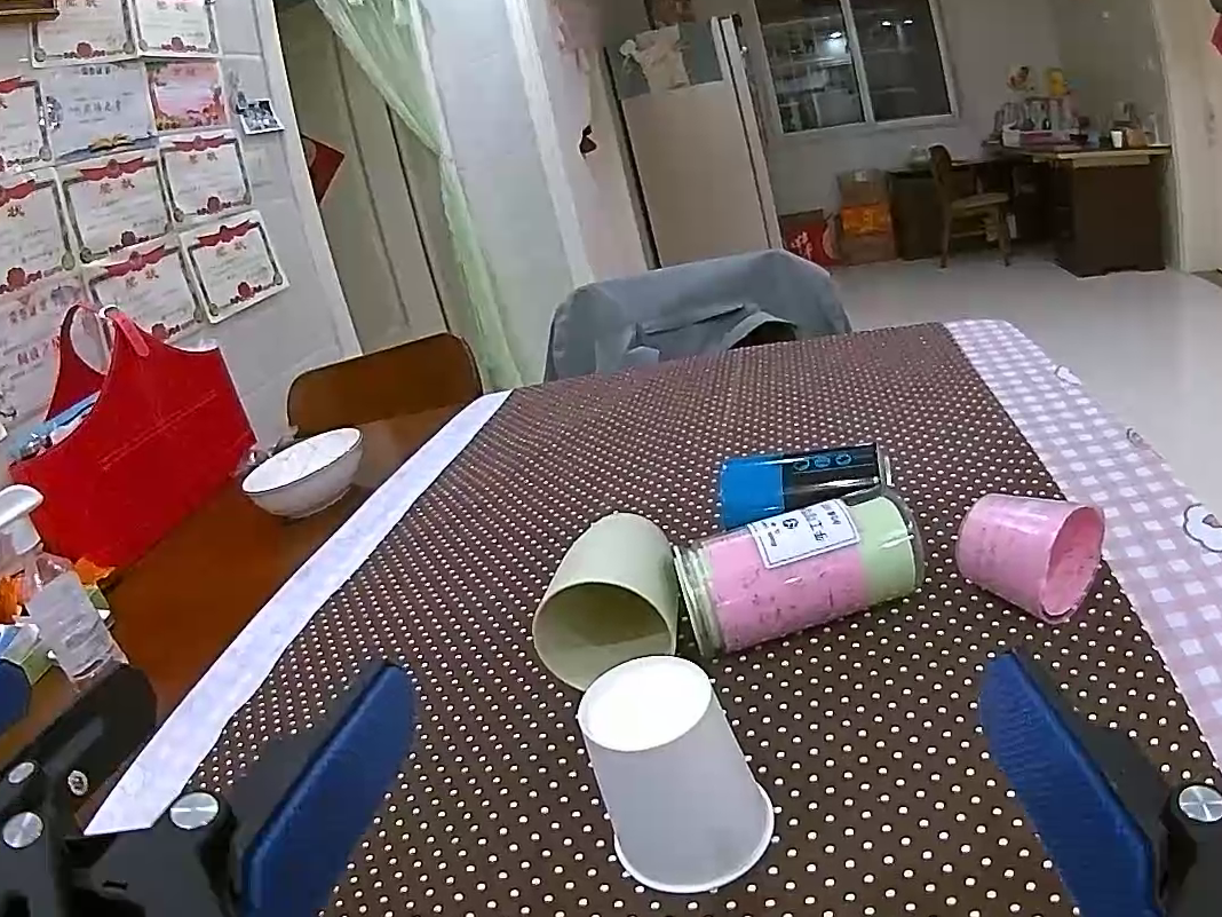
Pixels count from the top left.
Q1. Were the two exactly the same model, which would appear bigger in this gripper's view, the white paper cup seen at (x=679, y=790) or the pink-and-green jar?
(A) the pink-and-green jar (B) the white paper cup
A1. (B)

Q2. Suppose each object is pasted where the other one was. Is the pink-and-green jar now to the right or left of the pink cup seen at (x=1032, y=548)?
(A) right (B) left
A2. (A)

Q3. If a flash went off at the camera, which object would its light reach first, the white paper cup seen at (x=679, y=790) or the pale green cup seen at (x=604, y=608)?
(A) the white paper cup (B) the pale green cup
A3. (A)

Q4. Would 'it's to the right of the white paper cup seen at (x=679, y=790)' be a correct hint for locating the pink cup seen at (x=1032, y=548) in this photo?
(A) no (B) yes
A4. (B)

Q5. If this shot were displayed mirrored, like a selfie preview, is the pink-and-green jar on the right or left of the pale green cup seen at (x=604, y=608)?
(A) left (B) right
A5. (A)

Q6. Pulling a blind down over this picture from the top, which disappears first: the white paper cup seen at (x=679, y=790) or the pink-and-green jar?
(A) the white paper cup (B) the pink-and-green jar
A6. (B)

